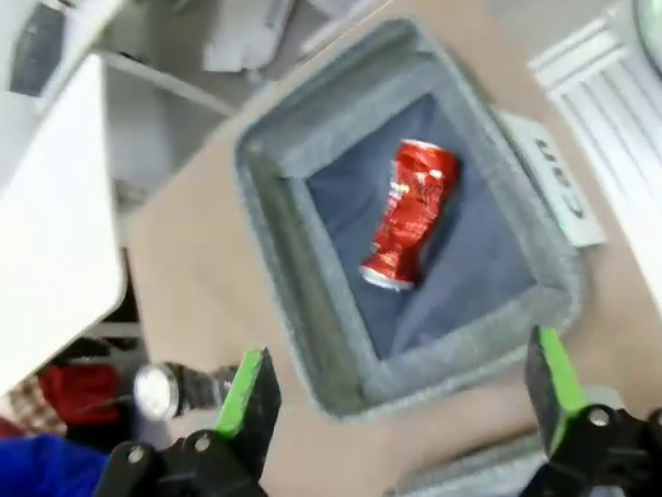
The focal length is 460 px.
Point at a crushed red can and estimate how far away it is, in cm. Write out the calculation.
Position in the image: (425, 169)
Opposite edges: (386, 288), (434, 145)
Span in the image = √((434 − 386)² + (288 − 145)²) = 151 px
Actual span ≈ 12.2 cm
Depth = focal length × actual span ÷ span in the image = 460 × 12.2 ÷ 151 = 37.2 cm
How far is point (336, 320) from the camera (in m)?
0.427
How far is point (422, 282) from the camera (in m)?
0.394
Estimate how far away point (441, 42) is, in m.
0.422
